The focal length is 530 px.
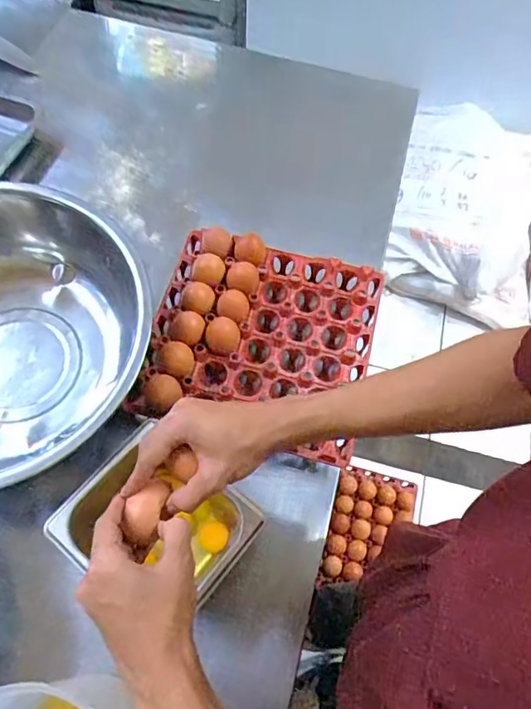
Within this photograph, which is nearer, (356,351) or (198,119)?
(356,351)

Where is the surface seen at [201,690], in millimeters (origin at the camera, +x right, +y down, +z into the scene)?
(-43, 225, 355)

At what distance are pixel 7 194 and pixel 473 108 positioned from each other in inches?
60.20

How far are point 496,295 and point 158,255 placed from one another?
1.162 m

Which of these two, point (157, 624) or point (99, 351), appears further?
point (99, 351)

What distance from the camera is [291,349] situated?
69.5 centimetres

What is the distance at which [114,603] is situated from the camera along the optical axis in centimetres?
37.9

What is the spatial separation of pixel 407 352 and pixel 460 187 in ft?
1.715

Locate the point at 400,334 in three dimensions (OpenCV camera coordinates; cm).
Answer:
(42.3, -6.4, 166.0)

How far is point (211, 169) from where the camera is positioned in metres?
1.395

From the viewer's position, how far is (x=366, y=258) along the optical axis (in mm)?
1593

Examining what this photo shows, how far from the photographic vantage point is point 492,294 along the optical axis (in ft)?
5.115

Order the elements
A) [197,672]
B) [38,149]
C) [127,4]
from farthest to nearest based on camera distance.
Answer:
[127,4], [38,149], [197,672]

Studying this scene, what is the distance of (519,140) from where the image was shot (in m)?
1.666

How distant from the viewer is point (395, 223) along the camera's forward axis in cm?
158.0

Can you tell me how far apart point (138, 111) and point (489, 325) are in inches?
46.48

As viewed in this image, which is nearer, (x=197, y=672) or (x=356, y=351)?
(x=197, y=672)

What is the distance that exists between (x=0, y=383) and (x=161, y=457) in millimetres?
347

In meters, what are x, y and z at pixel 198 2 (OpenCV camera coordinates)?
(-0.222, -1.171, 1.759)

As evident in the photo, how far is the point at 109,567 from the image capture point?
0.391 m

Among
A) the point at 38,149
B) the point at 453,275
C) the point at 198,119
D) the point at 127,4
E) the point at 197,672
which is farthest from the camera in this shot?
the point at 127,4

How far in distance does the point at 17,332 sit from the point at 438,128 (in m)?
1.441

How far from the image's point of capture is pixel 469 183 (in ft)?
5.264
